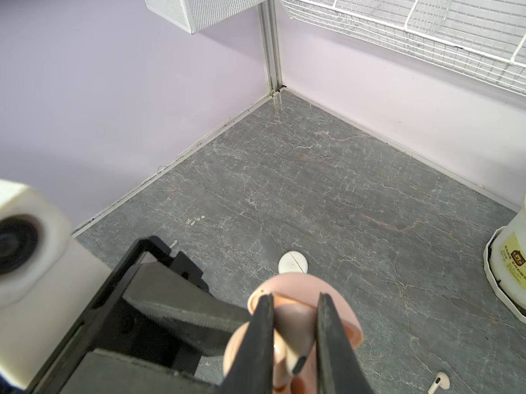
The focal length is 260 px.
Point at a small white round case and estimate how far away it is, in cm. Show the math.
Pixel: (293, 262)
Edge pixels: (278, 262), (307, 261)
Span in pixels = √((307 − 278)² + (262 − 261)²) = 29 px
Physical span ≈ 4.8 cm
Distance = focal length × physical span / span in pixels = 260 × 4.8 / 29 = 43.0 cm
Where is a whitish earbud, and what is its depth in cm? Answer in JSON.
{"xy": [296, 329], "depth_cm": 8.9}
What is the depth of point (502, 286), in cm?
39.7
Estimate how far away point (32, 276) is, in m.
0.094
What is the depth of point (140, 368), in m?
0.103
